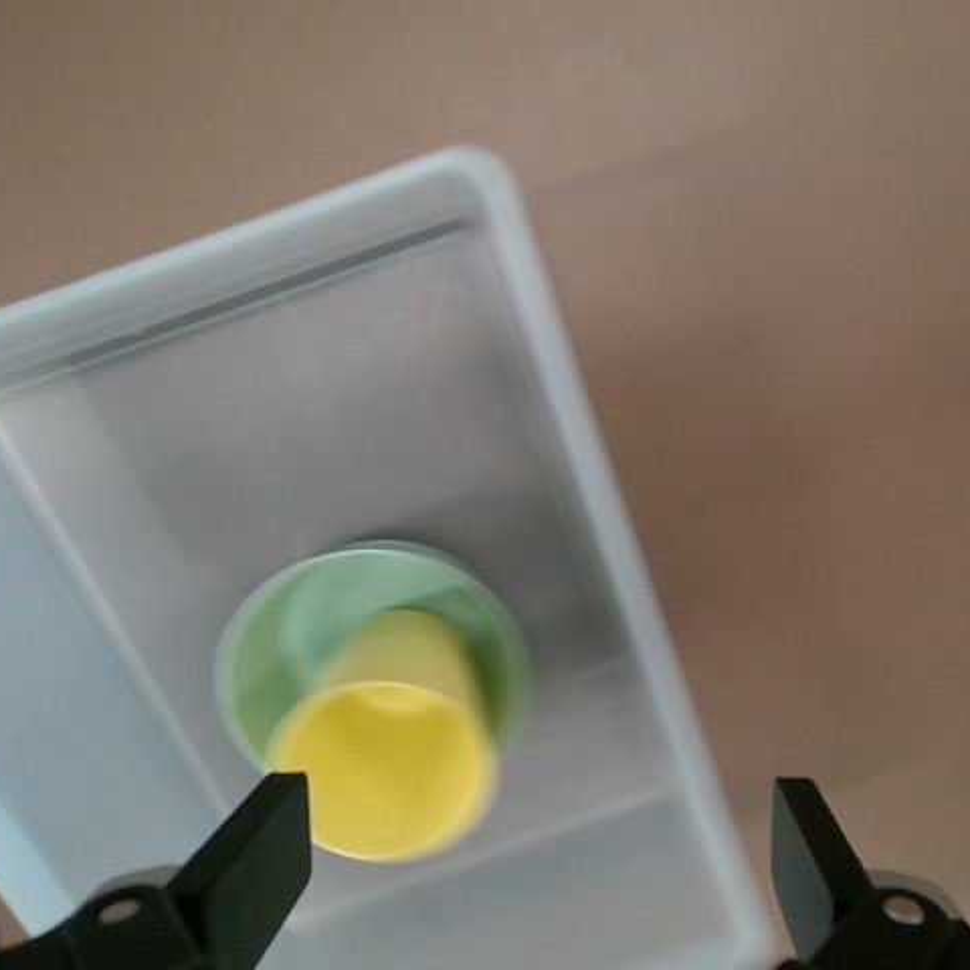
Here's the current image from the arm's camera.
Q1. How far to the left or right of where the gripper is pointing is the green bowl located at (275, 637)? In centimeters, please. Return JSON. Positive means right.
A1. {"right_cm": -13.5}

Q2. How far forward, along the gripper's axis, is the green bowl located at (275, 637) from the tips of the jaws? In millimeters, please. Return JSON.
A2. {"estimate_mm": 190}

